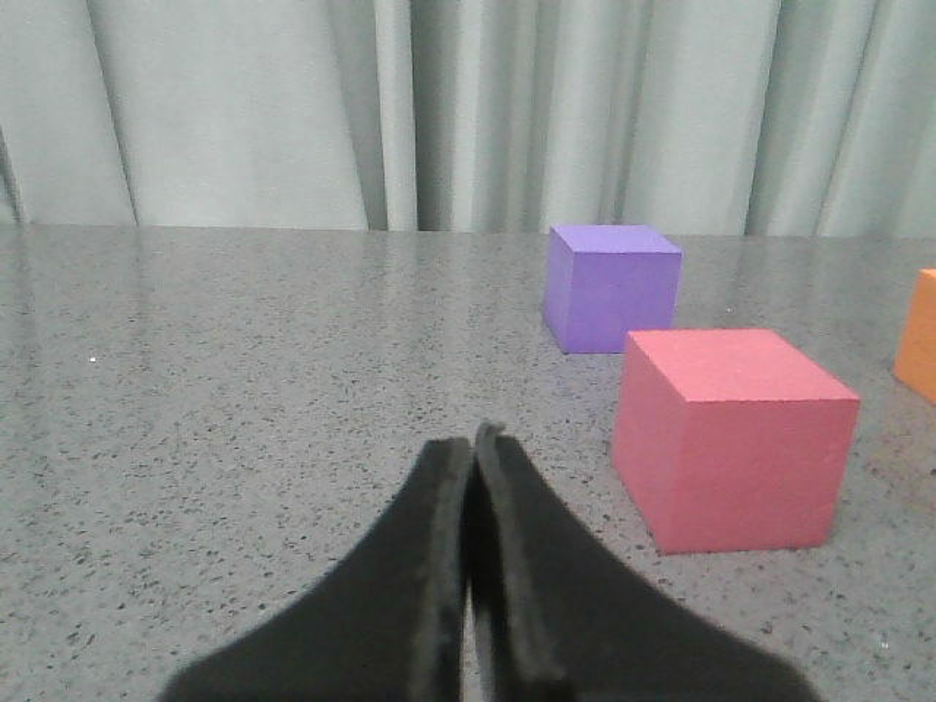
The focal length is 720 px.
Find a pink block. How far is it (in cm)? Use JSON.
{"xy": [733, 427], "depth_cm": 23.2}
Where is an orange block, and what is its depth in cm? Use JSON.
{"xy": [914, 366], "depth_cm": 37.5}
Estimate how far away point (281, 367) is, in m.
0.37
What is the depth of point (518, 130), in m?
0.65
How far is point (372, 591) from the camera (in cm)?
7.2
